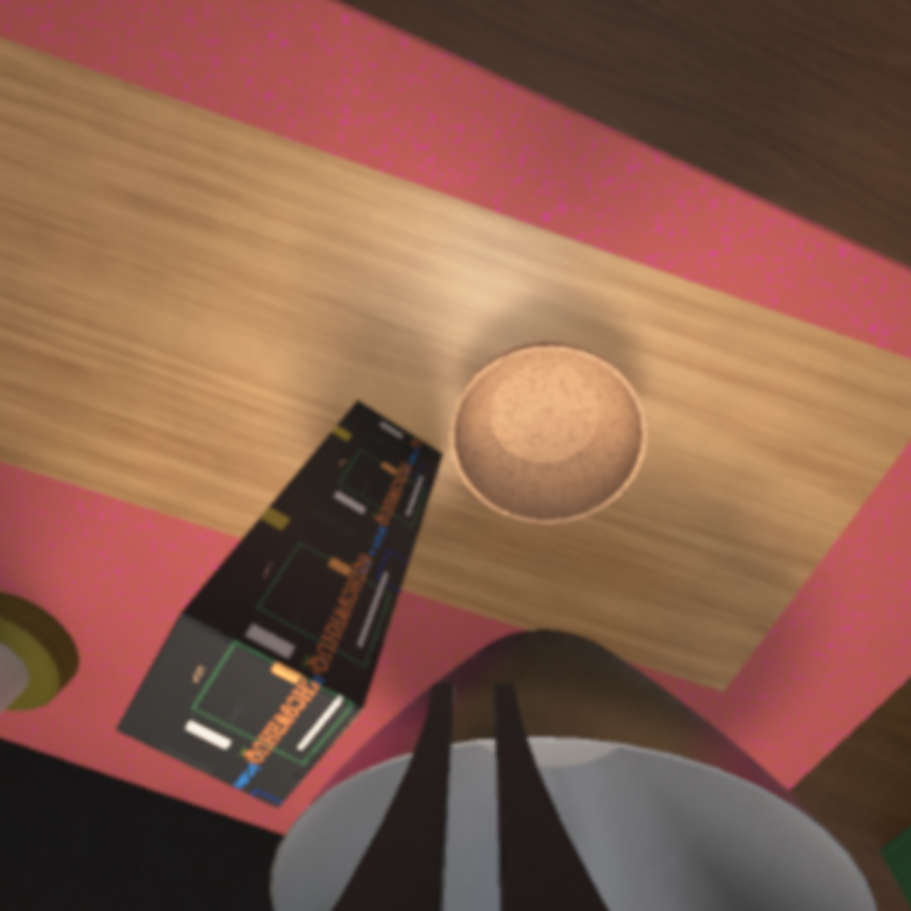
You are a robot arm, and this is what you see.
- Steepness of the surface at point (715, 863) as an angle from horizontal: 59 degrees
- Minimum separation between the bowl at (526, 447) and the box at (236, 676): 1.4cm
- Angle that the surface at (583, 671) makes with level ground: 59 degrees
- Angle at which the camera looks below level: 63 degrees
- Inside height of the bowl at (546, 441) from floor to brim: 3.1cm
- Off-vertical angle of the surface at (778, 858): 29 degrees
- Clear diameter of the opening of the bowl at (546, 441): 8.4cm
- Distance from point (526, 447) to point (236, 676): 17.0cm
